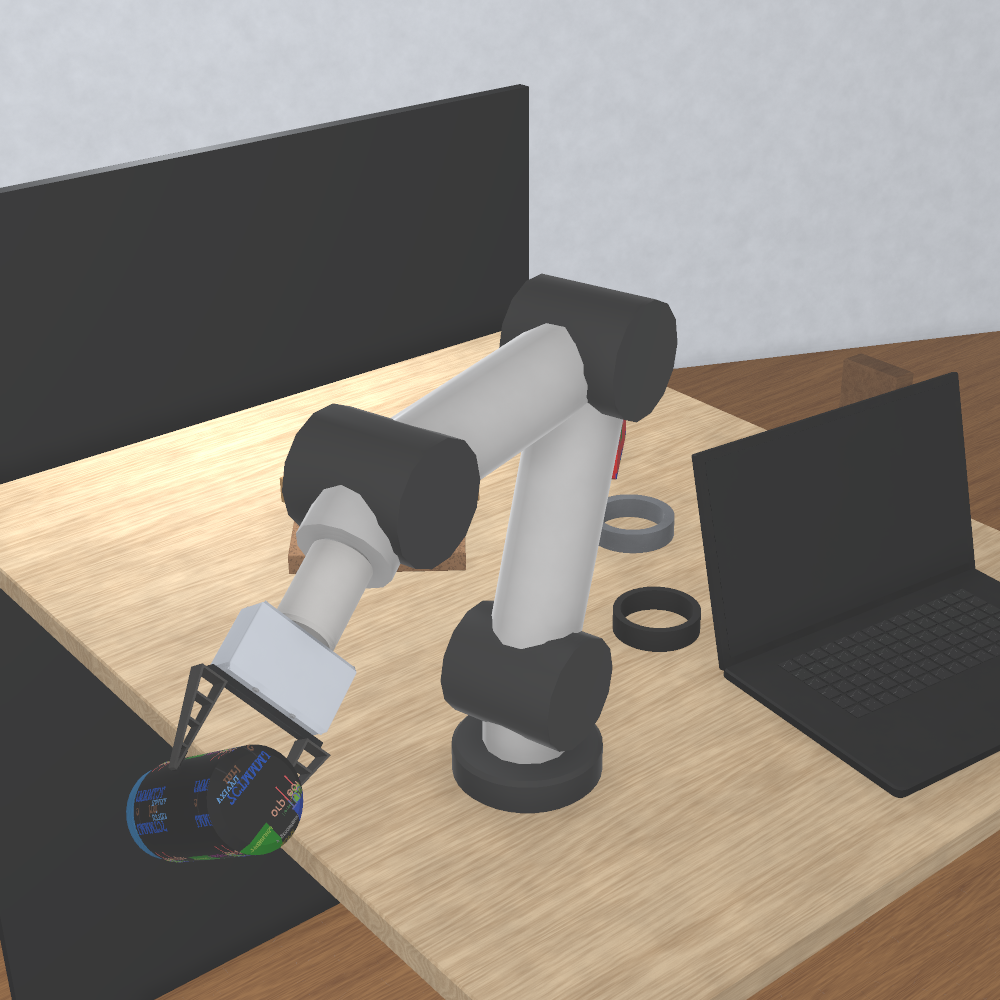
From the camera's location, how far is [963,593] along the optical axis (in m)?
1.748

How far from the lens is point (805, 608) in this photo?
1.672 meters

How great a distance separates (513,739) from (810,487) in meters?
0.431

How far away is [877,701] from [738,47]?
308.0 centimetres

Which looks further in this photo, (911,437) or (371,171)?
(371,171)

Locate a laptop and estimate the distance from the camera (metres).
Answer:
(858, 584), 1.707 metres

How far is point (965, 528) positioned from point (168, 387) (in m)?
1.014

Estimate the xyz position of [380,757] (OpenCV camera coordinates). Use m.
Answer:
(-0.111, 0.238, 1.519)

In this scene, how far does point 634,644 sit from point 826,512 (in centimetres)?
23.7

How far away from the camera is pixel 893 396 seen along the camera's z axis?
1.700 meters

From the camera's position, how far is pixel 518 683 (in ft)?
4.585

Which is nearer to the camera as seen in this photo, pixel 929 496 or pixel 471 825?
pixel 471 825

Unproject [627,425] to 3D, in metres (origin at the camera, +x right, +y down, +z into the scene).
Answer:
(0.168, -0.098, 2.166)

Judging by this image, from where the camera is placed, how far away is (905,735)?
152.2 cm

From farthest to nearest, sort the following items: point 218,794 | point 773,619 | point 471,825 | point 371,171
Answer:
point 371,171 > point 773,619 > point 471,825 > point 218,794

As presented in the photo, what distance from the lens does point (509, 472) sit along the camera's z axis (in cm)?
204.4

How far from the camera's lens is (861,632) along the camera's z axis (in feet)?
5.520

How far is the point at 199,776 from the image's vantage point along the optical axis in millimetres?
1080
